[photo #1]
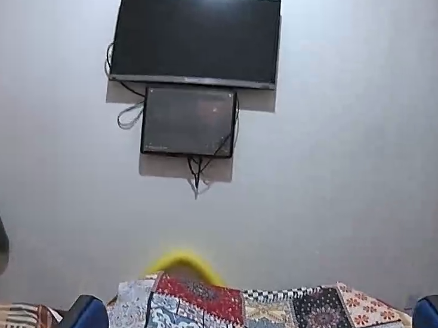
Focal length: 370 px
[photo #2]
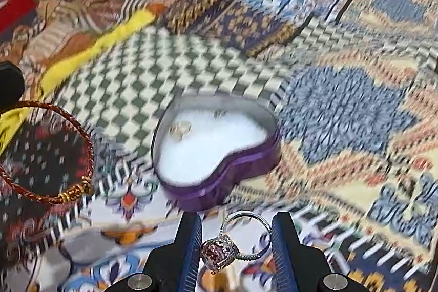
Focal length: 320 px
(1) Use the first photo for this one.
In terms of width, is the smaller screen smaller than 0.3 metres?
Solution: nope
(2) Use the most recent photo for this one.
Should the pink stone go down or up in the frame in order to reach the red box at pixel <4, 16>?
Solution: up
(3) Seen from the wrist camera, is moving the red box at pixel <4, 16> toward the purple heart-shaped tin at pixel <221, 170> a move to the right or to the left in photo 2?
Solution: right
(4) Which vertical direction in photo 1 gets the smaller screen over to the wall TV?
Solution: up
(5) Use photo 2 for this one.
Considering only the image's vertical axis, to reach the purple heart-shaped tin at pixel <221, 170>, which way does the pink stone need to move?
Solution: up
